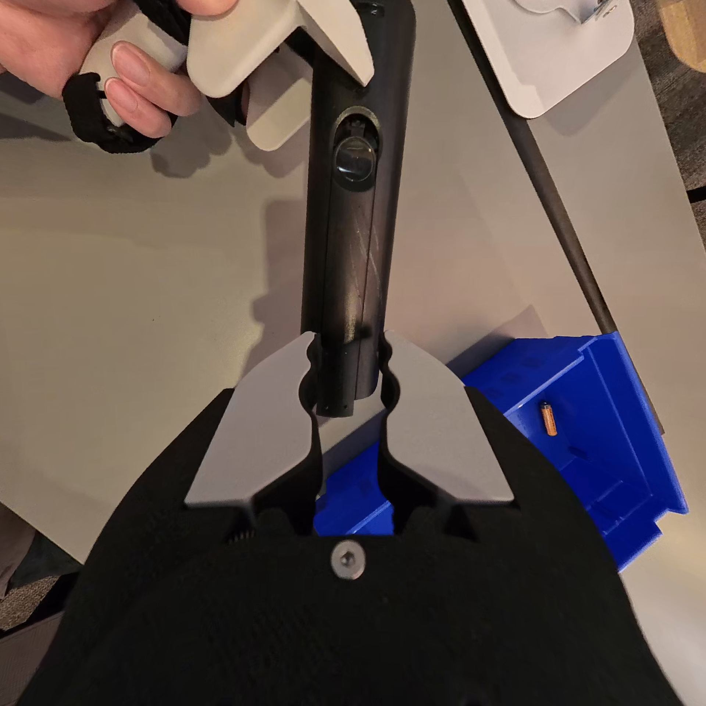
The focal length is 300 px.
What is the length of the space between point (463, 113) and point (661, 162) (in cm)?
25.6

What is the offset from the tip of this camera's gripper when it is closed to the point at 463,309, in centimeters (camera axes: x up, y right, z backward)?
(4.0, 12.0, -17.3)

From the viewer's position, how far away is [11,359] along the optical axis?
9.41 inches

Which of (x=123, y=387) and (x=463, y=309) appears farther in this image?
(x=463, y=309)

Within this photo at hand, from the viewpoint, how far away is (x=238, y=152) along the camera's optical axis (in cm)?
25.2

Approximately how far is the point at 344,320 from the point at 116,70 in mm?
152

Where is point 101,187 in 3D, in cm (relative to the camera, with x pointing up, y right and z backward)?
(13.1, -19.9, -23.5)

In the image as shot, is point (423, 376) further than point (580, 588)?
Yes

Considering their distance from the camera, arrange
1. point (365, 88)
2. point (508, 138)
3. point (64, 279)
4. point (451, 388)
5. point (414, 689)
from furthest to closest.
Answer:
point (508, 138), point (64, 279), point (365, 88), point (451, 388), point (414, 689)

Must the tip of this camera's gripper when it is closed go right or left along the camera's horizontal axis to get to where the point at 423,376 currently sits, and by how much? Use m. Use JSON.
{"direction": "right", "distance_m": 0.025}

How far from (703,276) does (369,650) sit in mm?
580

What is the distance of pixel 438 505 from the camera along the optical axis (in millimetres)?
64

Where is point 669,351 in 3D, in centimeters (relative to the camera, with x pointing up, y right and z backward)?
(0.2, 41.6, -38.9)

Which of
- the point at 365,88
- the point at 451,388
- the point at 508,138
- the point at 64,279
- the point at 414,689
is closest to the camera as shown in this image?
the point at 414,689

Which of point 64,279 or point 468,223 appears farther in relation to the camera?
point 468,223

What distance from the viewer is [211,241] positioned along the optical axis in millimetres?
257

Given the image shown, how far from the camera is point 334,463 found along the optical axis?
0.31m

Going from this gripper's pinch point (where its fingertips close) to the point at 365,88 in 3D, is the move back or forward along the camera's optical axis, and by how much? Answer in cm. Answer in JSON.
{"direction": "back", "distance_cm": 2.4}

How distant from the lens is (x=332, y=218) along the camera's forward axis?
132mm

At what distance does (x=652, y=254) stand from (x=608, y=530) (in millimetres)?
322

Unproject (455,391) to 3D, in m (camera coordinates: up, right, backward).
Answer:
(-0.012, 0.032, -0.093)

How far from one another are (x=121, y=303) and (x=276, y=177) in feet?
0.56

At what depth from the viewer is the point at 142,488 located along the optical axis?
0.07m

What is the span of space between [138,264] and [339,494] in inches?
10.45

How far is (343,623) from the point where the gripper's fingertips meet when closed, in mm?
112

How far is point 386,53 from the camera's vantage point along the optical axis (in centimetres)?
11.9

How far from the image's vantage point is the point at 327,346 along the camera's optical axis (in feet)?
0.47
